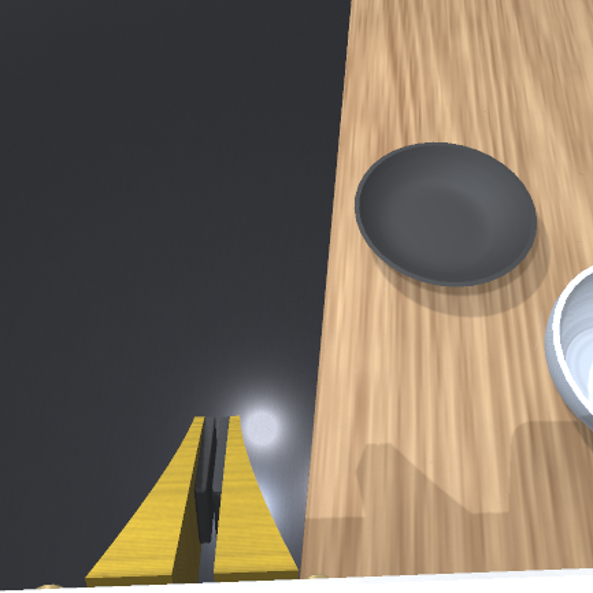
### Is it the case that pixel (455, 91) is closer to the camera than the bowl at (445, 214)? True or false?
False

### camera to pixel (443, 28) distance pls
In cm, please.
About 38.5 centimeters

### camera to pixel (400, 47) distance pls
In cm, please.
About 37.6 centimeters

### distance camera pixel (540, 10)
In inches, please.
About 15.4 inches

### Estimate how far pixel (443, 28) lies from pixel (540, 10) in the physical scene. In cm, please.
About 8.6 centimeters

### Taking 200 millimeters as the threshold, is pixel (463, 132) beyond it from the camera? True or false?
True

